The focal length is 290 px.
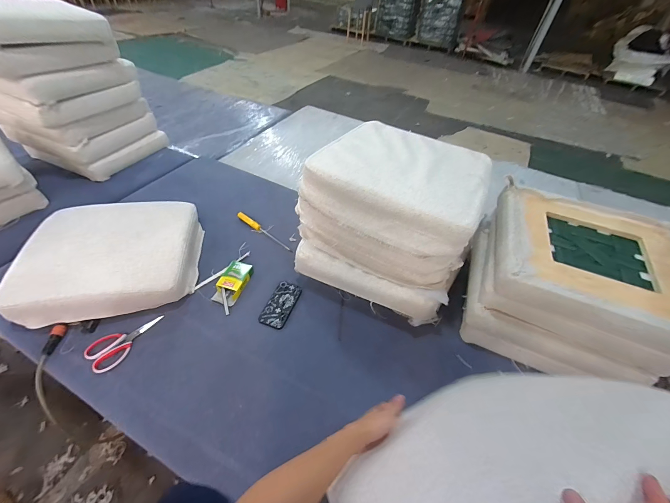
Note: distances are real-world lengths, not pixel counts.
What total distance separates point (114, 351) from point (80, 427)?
89.0 cm

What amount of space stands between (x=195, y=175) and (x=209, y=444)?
3.863ft

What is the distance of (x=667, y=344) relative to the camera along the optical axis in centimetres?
59.9

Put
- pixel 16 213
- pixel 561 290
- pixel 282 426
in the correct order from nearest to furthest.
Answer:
pixel 561 290, pixel 282 426, pixel 16 213

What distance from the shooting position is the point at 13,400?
1.343 m

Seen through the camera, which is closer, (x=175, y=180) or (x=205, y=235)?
(x=205, y=235)

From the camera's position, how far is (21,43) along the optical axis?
96.1 cm

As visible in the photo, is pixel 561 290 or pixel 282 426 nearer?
pixel 561 290

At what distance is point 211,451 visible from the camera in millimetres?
637

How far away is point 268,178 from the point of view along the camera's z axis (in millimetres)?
1605

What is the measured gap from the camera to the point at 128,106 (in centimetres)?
130.4

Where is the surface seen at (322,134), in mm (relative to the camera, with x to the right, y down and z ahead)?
(-94, -870, 2147)

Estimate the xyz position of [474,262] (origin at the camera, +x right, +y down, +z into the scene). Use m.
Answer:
(0.483, 0.038, 1.000)

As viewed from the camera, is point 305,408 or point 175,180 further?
point 175,180

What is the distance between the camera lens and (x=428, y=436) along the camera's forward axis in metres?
0.538

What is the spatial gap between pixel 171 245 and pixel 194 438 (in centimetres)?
55.5

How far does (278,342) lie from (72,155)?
3.826 feet

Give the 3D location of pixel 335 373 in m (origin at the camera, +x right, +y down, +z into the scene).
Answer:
(0.002, 0.338, 0.799)

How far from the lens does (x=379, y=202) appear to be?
71.5 cm

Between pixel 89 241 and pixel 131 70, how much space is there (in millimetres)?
842

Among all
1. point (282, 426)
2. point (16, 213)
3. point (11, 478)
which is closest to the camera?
point (282, 426)

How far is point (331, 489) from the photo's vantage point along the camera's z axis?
0.502m

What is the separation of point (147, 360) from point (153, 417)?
0.161m
